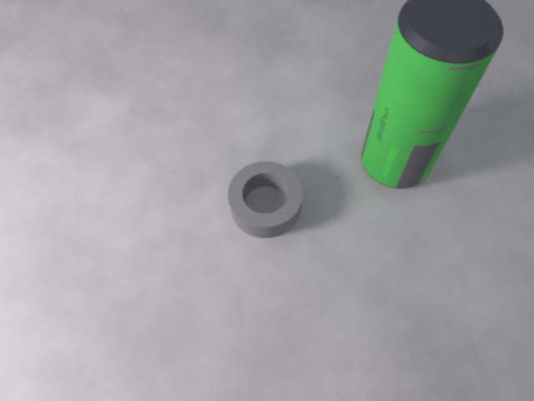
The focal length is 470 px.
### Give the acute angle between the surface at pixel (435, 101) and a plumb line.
0°

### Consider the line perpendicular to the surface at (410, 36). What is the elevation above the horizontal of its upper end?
44°

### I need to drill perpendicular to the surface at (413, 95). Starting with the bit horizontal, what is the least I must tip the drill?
0°

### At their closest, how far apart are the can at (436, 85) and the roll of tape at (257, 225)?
5 cm

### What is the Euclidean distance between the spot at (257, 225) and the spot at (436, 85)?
14 cm

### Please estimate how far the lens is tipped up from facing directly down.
28°

